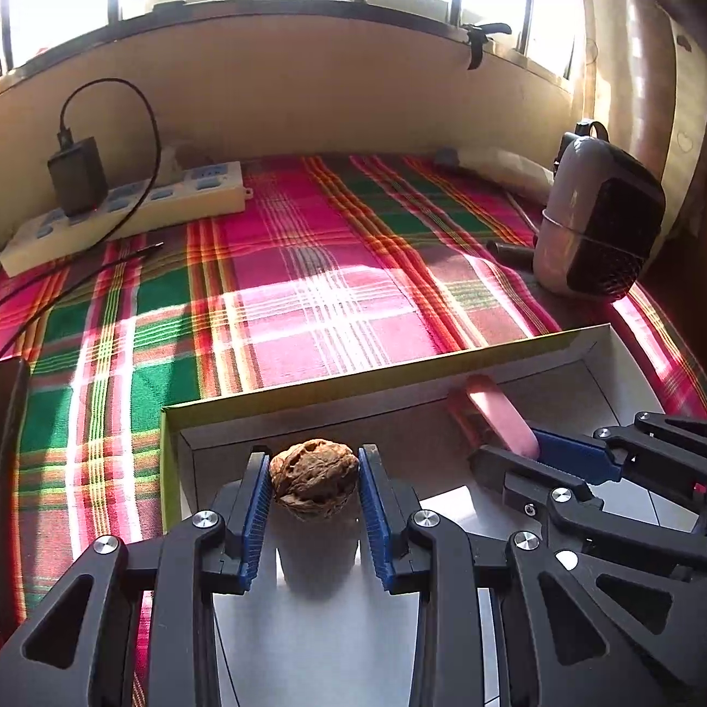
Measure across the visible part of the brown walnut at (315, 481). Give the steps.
Physical size ≈ 2.7 cm
Endpoints: (310, 439), (321, 517)
Apparent size = sqrt((321 - 310)^2 + (517 - 439)^2) = 79 px
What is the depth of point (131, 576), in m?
0.061
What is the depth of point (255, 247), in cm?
22.2
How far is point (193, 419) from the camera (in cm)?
11.6
